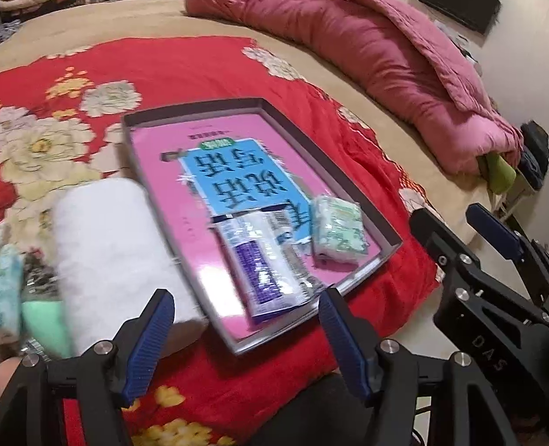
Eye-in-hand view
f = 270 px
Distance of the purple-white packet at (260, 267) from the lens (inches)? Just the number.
8.7
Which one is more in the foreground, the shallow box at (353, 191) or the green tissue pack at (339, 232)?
green tissue pack
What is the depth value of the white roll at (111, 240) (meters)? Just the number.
0.144
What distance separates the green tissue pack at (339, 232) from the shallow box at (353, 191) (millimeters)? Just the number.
81
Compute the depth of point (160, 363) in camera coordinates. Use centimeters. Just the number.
17.2
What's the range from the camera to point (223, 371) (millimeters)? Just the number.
184
